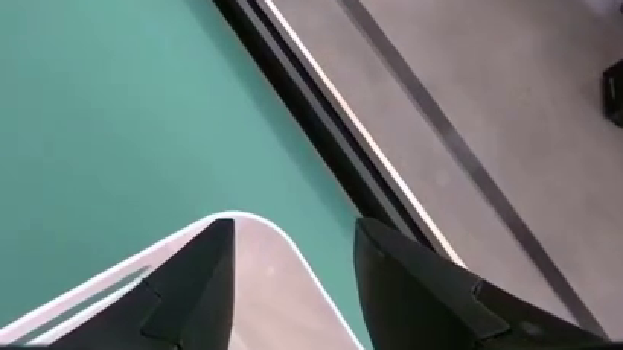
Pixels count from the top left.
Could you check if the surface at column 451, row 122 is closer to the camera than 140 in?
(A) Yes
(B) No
(A)
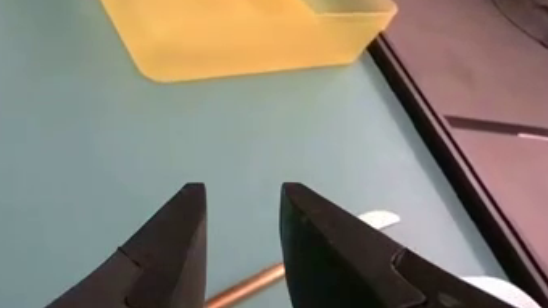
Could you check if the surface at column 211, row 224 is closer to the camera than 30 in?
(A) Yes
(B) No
(A)
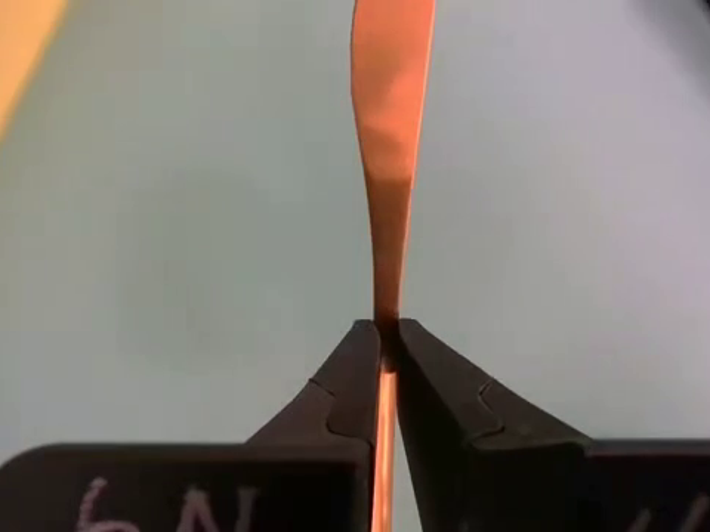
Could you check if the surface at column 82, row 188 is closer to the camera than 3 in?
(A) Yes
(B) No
(B)
